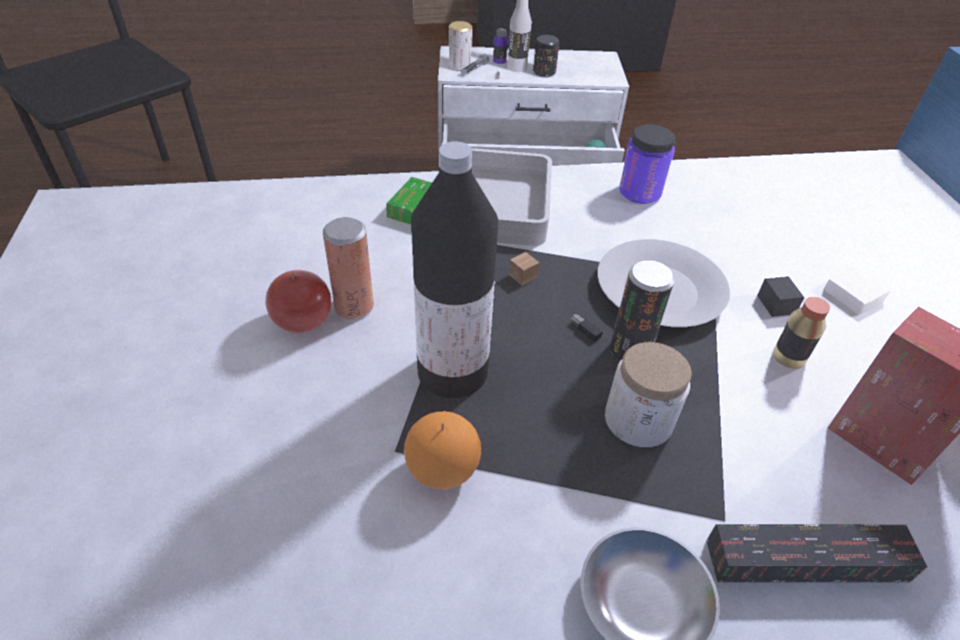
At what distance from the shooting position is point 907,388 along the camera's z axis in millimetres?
695

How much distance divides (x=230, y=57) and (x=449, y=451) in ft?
10.208

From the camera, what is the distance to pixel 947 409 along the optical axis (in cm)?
67.3

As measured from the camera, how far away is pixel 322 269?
964 mm

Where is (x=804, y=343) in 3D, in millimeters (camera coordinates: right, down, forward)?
(402, 29, 829)

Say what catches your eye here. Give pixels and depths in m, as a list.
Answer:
- jar [647, 164]: 1.051 m
- box [907, 397]: 0.700 m

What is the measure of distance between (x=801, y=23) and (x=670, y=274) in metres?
3.765

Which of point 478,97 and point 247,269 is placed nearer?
point 247,269

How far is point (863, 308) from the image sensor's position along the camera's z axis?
931 mm

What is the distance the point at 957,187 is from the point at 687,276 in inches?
22.29

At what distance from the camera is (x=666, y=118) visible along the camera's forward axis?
2.940 metres

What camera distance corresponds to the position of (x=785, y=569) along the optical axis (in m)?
0.639

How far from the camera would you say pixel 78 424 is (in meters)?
0.761

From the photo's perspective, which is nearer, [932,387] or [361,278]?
[932,387]

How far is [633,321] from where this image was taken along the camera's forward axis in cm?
80.1

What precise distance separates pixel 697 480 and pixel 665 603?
0.150 meters

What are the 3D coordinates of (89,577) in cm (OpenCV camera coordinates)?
(-37.3, 24.6, 63.9)

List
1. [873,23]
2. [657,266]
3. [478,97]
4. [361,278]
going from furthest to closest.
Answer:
[873,23] → [478,97] → [361,278] → [657,266]
